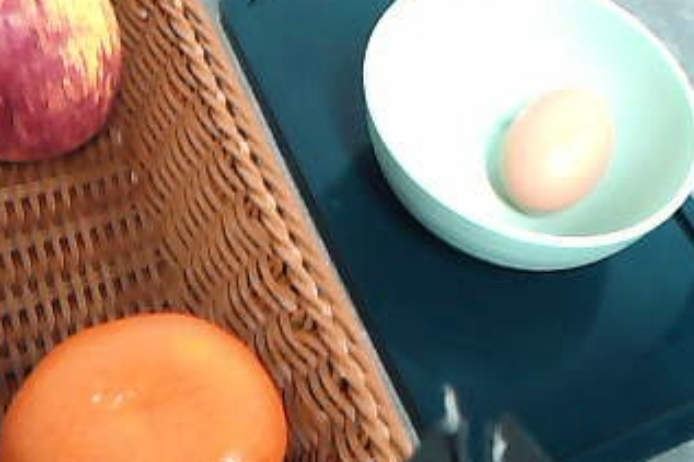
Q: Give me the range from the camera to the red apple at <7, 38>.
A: Roughly 31.3cm from the viewpoint.
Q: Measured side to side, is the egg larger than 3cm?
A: Yep.
